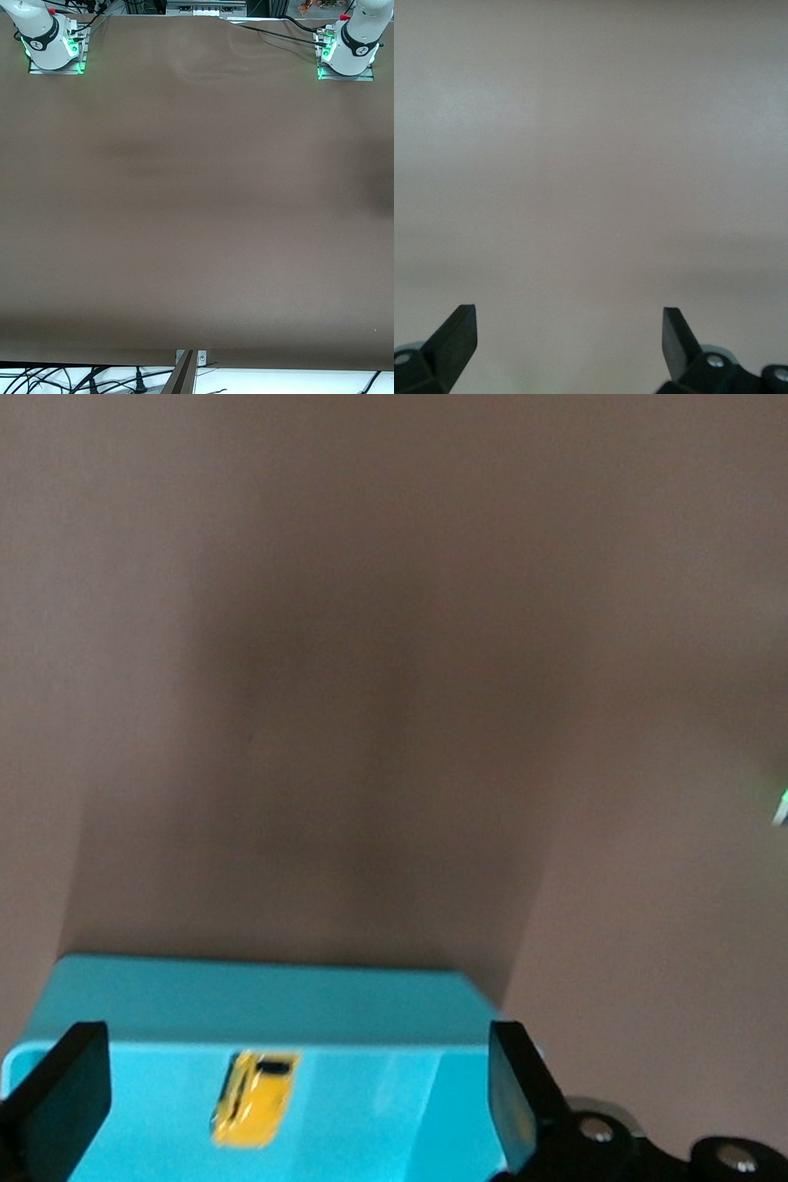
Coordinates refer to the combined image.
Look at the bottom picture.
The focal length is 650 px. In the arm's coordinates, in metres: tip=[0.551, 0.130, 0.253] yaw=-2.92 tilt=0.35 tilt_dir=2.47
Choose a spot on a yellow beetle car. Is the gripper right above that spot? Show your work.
Yellow beetle car: at (254, 1098)
Going straight down, the gripper lands at: (230, 748)
Gap right in the picture: about -0.005 m (measured in the arm's xy plane; from this camera angle, the point appears right of the landing spot)
Gap up in the picture: about -0.251 m
Picture right, in the arm's axes = (cos(yaw), sin(yaw)) = (cos(-2.92), sin(-2.92)) = (-0.976, -0.220)
Picture up, in the arm's axes = (-sin(yaw), cos(yaw)) = (0.220, -0.976)
Move = gap right * picture right + gap up * picture up = -0.005 * (-0.976, -0.220) + (-0.251) * (0.220, -0.976) = (-0.050, 0.246) m
Goal = tip + move = (0.551, 0.130) + (-0.050, 0.246) = (0.501, 0.376) m
Distance to move = sqrt((-0.050)^2 + 0.246^2) = 0.251 m
Lined up (within 0.02 m)? 0.251 >= 0.02, so no
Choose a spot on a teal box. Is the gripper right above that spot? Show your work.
Teal box: at (270, 992)
Going straight down, the gripper lands at: (230, 748)
Gap right in the picture: about 0.011 m
Gap up in the picture: about -0.153 m
Picture right, in the arm's axes = (cos(yaw), sin(yaw)) = (cos(-2.92), sin(-2.92)) = (-0.976, -0.220)
Picture up, in the arm's axes = (-sin(yaw), cos(yaw)) = (0.220, -0.976)
Move = gap right * picture right + gap up * picture up = 0.011 * (-0.976, -0.220) + (-0.153) * (0.220, -0.976) = (-0.044, 0.147) m
Goal = tip + move = (0.551, 0.130) + (-0.044, 0.147) = (0.507, 0.277) m
Distance to move = sqrt((-0.044)^2 + 0.147^2) = 0.153 m
Lined up (within 0.02 m)? 0.153 >= 0.02, so no
